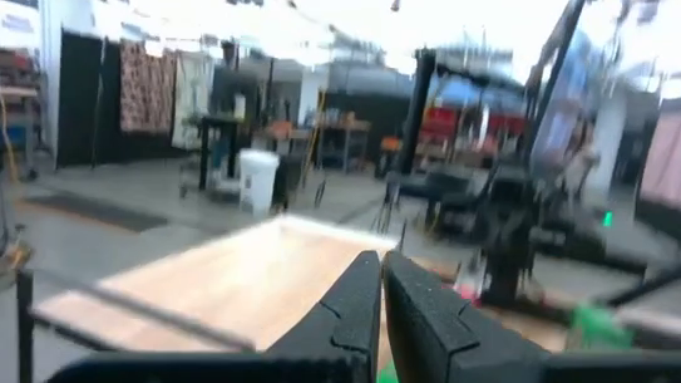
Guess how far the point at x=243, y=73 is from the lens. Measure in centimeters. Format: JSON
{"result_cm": 445.7}
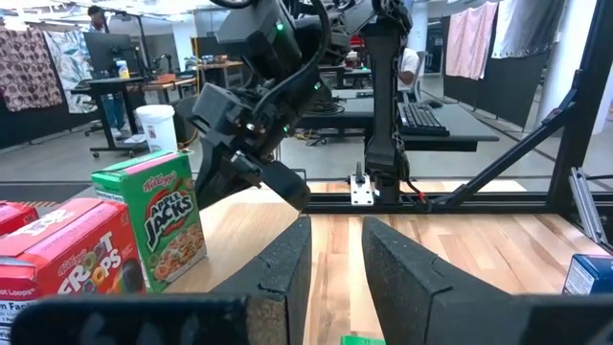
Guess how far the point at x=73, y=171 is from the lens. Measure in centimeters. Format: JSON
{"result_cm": 345.2}
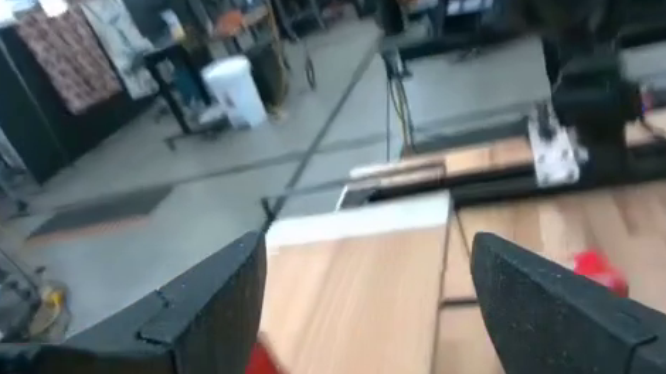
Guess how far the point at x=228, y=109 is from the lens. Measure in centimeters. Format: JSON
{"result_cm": 416.3}
